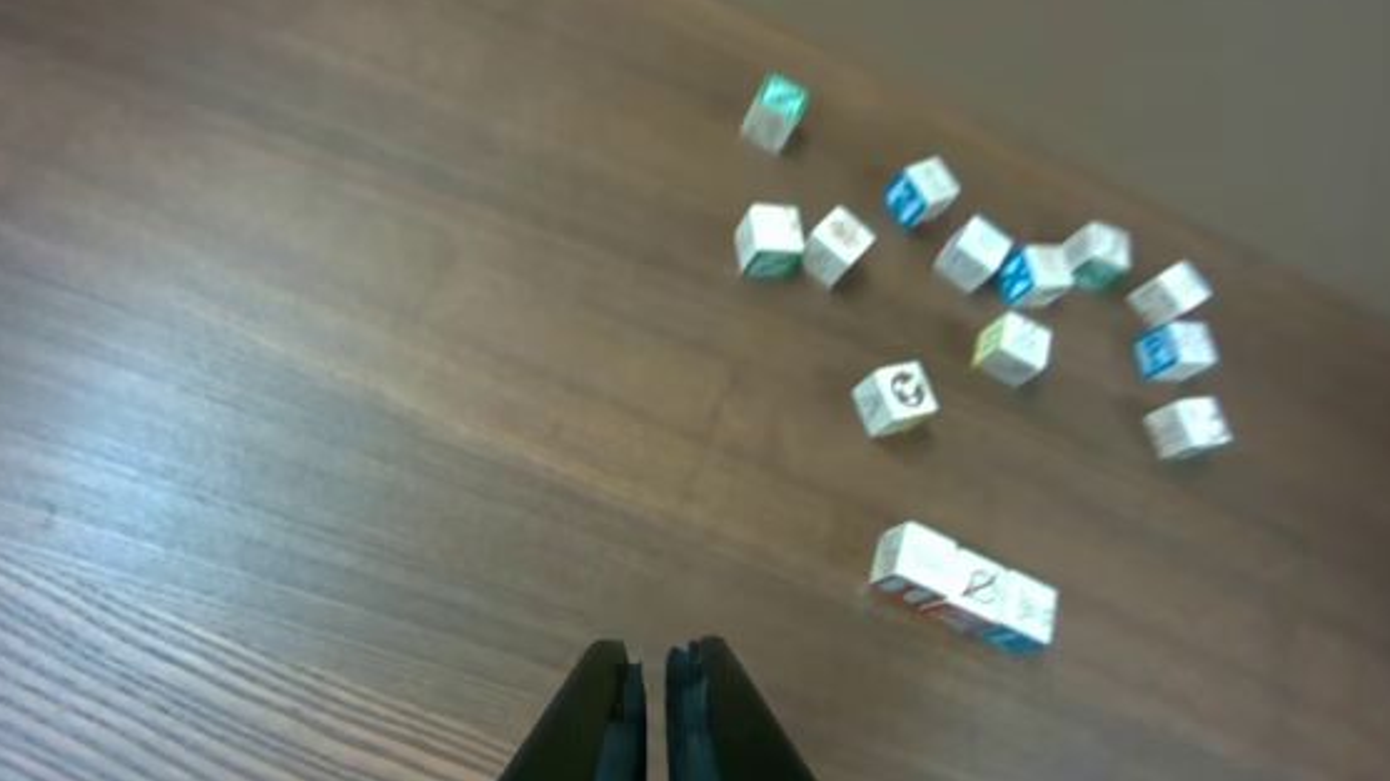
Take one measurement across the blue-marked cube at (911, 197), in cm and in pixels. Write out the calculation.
Actual span ≈ 4.2 cm
Opposite edges: (888, 209), (951, 178)
Span in pixels = sqrt((951 - 888)^2 + (209 - 178)^2) = 70 px
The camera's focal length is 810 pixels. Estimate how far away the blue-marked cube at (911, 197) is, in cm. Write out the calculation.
Depth = focal length * actual span / span in pixels = 810 * 4.2 / 70 = 48.6 cm
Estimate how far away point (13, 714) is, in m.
0.309
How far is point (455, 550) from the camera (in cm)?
37.4
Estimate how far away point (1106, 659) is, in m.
0.436
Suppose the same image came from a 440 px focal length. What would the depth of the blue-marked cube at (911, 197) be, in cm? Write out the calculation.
Depth = focal length * actual span / span in pixels = 440 * 4.2 / 70 = 26.4 cm
